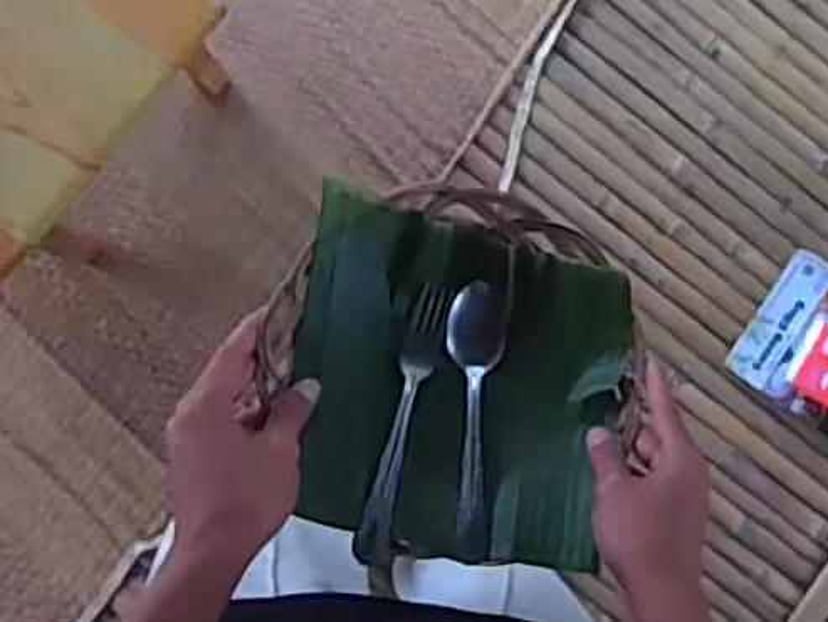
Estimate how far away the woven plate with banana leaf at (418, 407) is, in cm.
65.6
